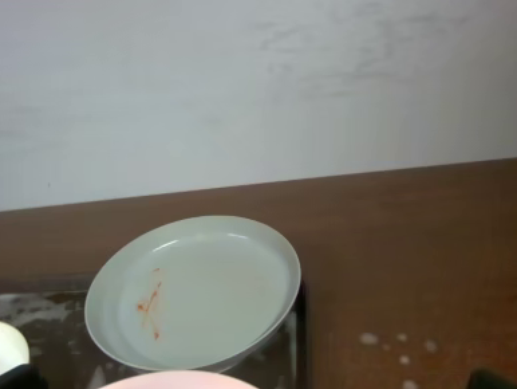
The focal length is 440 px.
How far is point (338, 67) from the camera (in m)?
0.56
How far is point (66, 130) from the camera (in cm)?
60.6
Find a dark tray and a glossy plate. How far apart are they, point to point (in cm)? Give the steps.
Dark tray: pixel (36, 303), depth ≈ 43.3 cm
Glossy plate: pixel (194, 289), depth ≈ 40.0 cm
Difference across the image ≈ 16.4 cm
Depth difference = 43.3 - 40.0 = 3.3 cm
Distance = √(difference across the image² + depth difference²) = √(16.4² + 3.3²) = 16.7 cm
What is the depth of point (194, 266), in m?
0.42
